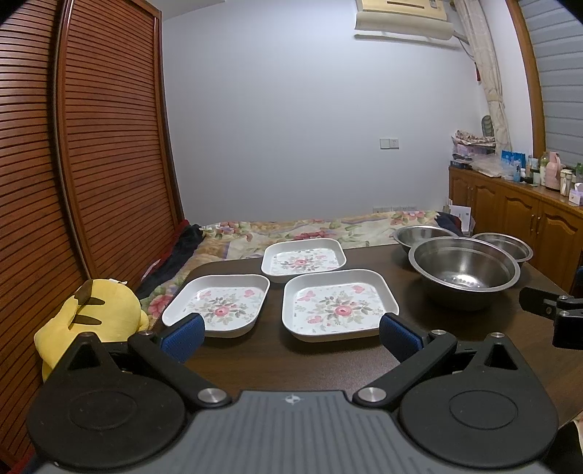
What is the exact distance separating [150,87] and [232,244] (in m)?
0.92

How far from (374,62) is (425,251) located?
83.46 inches

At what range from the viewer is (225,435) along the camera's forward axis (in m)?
0.05

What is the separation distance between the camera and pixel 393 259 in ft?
1.59

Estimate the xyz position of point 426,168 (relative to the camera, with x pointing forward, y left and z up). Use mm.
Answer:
(2082, -1139, 743)

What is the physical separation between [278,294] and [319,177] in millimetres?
1885

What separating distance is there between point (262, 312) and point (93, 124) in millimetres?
893

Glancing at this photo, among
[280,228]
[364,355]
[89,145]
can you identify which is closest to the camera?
[364,355]

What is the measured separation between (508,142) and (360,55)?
1.39m

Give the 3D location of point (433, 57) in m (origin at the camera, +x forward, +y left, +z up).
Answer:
(1.673, -1.203, 1.716)

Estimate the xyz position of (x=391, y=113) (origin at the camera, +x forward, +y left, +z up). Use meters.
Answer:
(1.921, -0.786, 1.158)

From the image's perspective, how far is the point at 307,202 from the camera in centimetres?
224.3

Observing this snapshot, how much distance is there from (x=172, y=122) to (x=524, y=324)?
2521mm

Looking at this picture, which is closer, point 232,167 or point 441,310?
point 441,310

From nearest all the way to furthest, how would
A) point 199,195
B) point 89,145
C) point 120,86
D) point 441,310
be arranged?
point 441,310, point 89,145, point 120,86, point 199,195

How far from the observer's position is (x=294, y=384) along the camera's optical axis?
25.2 centimetres

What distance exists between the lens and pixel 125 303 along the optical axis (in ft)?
2.03

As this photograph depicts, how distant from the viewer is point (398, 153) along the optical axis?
80.73 inches

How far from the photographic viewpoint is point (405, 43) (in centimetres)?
165.2

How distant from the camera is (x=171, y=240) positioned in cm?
128.0

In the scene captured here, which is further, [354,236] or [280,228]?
[280,228]

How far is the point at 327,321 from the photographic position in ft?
1.12

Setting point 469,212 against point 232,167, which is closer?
point 469,212
